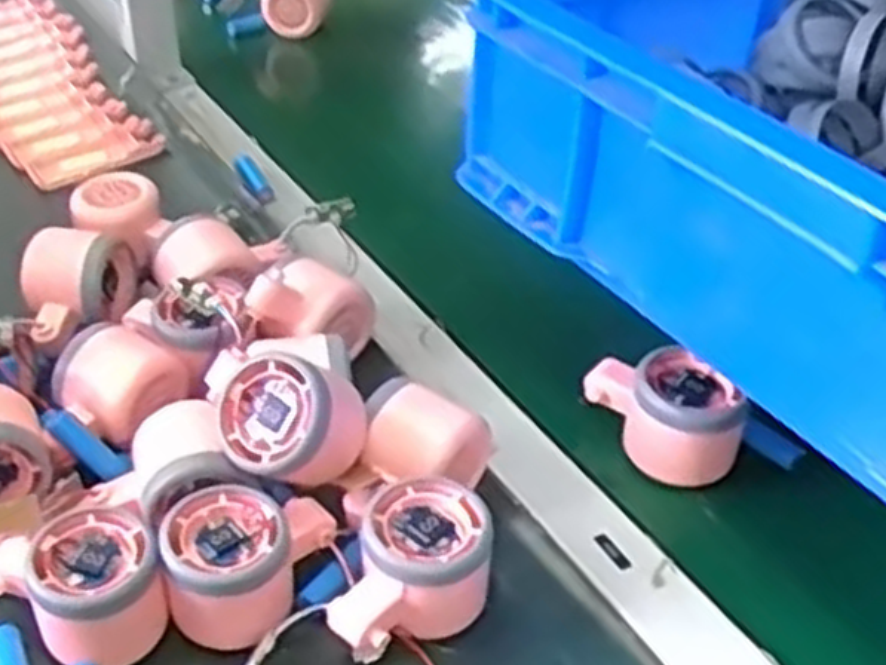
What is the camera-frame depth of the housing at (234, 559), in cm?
50.1
